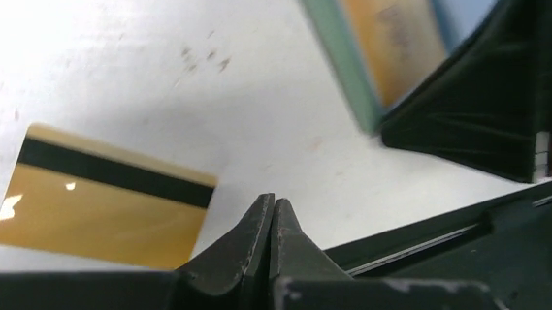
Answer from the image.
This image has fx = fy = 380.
I'd like the real length of the gold credit card located at (85, 197), please. Use cm. Round it.
=> 8
Please work out how wide the gold credit card located at (85, 197) is. Use cm. Round it.
=> 5
